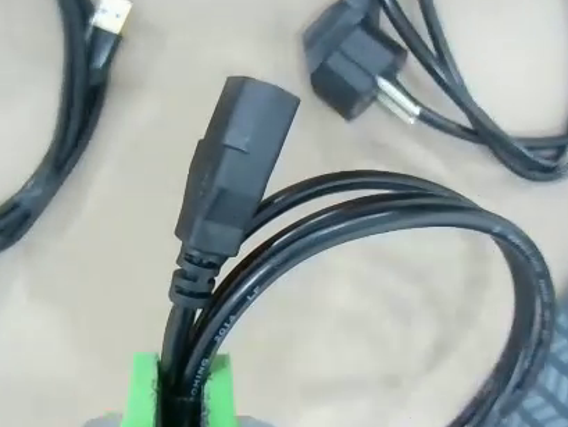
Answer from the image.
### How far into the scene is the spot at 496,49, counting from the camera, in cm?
22.2 cm

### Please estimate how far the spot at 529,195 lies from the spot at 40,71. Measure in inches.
9.4 in

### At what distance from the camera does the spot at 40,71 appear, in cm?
18.8 cm

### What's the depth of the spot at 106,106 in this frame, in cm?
19.7 cm

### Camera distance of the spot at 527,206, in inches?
9.6 in

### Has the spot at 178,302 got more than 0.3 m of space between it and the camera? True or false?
False

